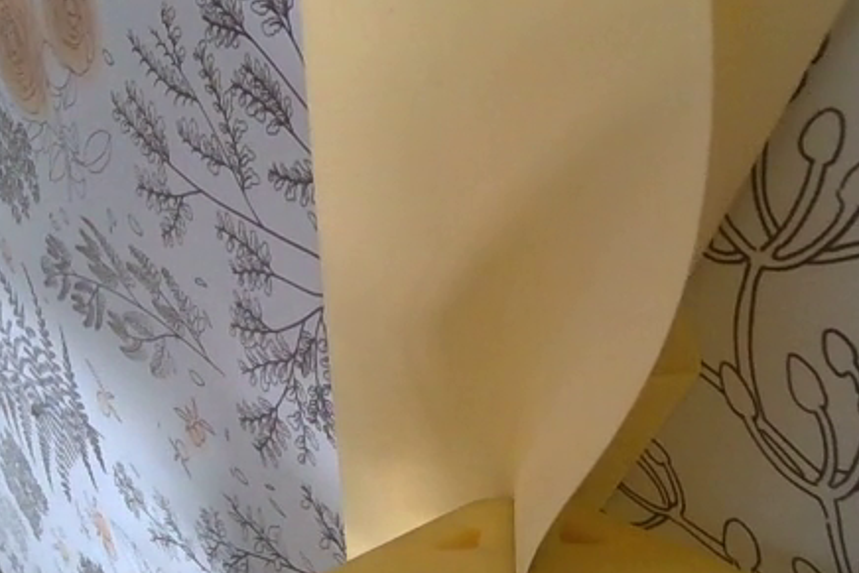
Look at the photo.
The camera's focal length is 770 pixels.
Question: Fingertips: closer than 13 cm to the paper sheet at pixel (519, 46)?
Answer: yep

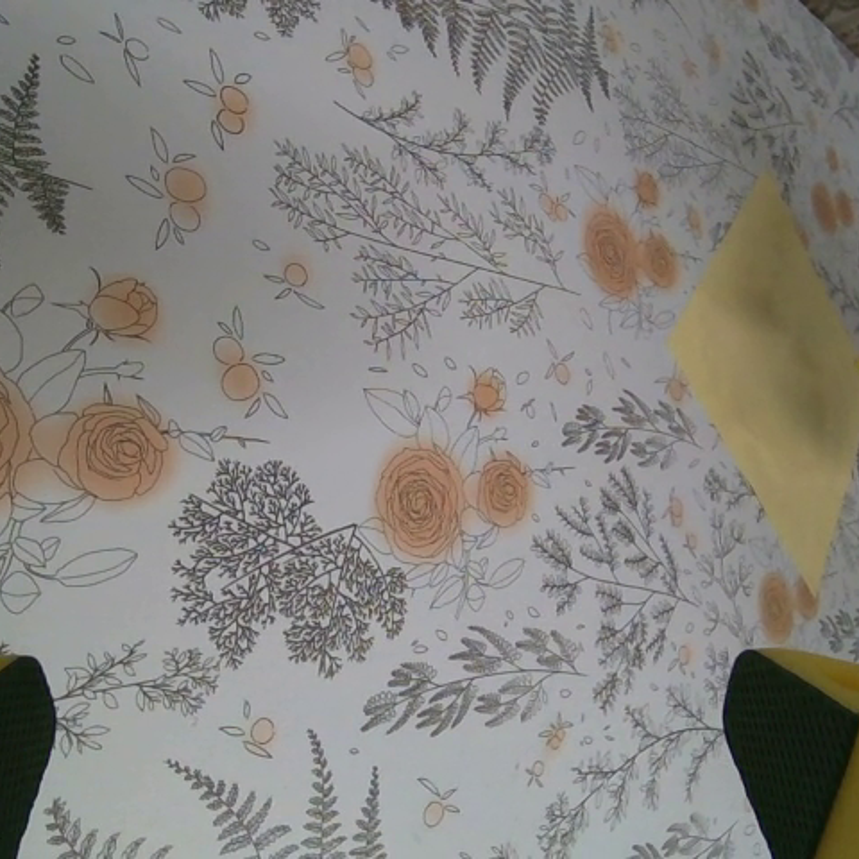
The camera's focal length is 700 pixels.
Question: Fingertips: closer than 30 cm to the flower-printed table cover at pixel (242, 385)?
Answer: yep

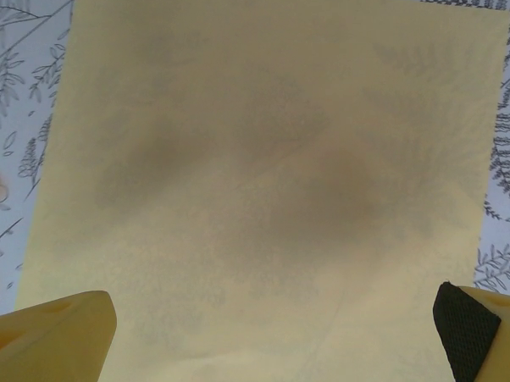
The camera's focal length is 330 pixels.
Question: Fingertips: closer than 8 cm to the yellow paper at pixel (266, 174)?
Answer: yep

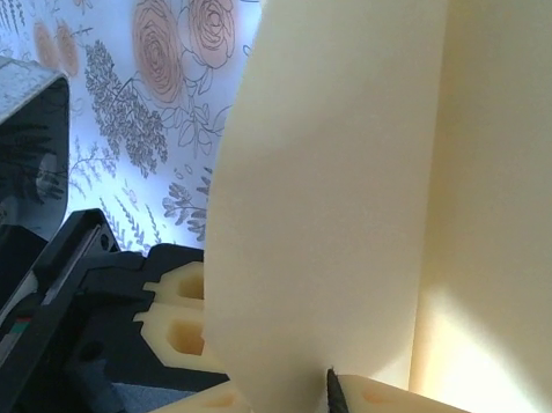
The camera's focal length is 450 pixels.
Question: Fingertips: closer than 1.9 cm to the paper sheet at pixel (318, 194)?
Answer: nope

